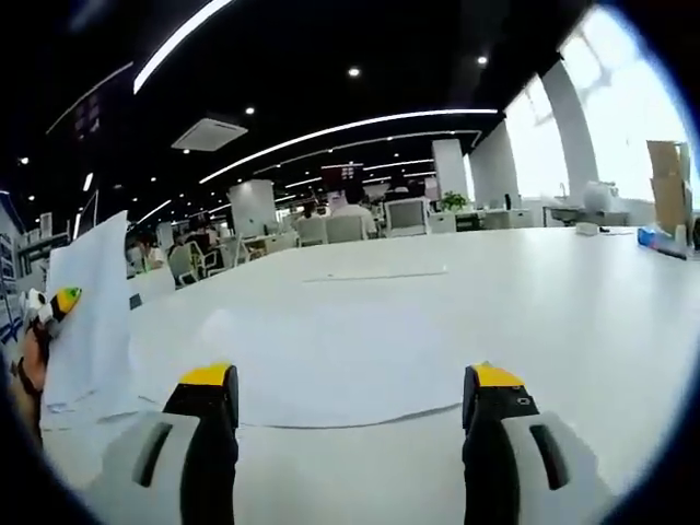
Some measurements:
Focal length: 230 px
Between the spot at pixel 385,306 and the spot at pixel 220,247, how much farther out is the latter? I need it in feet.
roughly 11.6ft
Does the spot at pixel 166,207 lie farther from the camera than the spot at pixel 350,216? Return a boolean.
true
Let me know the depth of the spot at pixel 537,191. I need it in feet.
roughly 8.7ft
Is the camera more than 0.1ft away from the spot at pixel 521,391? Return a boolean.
true
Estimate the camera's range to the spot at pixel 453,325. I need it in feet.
roughly 0.7ft
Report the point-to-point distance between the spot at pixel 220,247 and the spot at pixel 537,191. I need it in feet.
roughly 18.5ft
